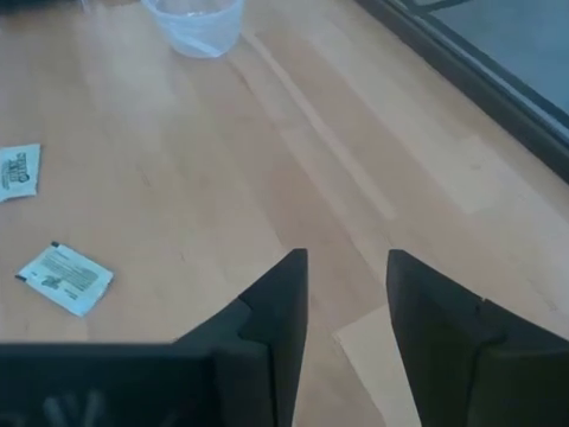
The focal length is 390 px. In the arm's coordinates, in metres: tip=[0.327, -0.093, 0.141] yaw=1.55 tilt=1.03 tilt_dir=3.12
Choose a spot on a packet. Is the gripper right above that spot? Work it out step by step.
Packet: at (62, 274)
Where the gripper would land: (324, 405)
Gap right in the picture ≈ -0.185 m
Gap up in the picture ≈ 0.080 m
Picture right, in the arm's axes = (cos(yaw), sin(yaw)) = (cos(1.55), sin(1.55)) = (0.021, 1.000)
Picture up, in the arm's axes = (-sin(yaw), cos(yaw)) = (-1.000, 0.021)
Move = gap right * picture right + gap up * picture up = -0.185 * (0.021, 1.000) + 0.080 * (-1.000, 0.021) = (-0.084, -0.183) m
Goal = tip + move = (0.327, -0.093) + (-0.084, -0.183) = (0.243, -0.276) m
Distance to move = sqrt((-0.084)^2 + (-0.183)^2) = 0.201 m
Lined up (within 0.02 m)? 0.201 >= 0.02, so no
